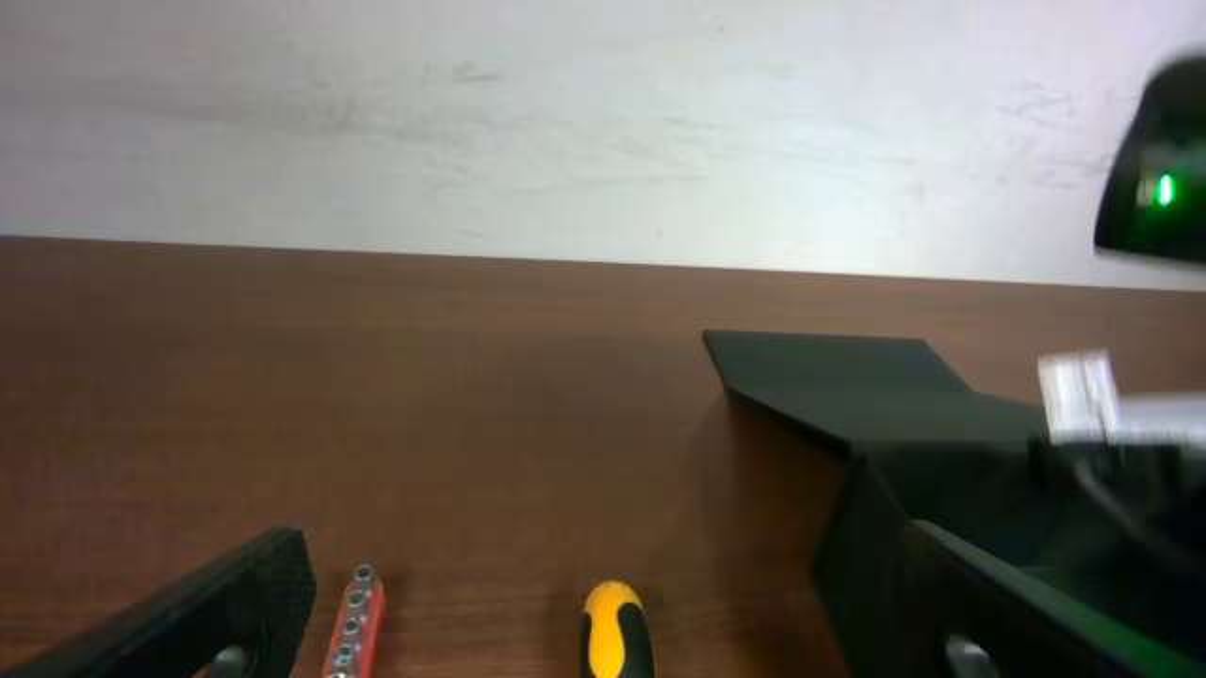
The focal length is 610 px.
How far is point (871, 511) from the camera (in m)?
0.265
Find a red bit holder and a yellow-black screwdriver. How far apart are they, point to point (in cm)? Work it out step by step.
Red bit holder: at (362, 609), depth ≈ 25.4 cm
Yellow-black screwdriver: at (617, 646), depth ≈ 23.4 cm
Offset across the image ≈ 10.6 cm
Depth offset = 25.4 - 23.4 = 2.0 cm
Total distance = √(offset across the image² + depth offset²) = √(10.6² + 2.0²) = 10.8 cm
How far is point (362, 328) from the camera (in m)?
0.479
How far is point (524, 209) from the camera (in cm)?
60.5
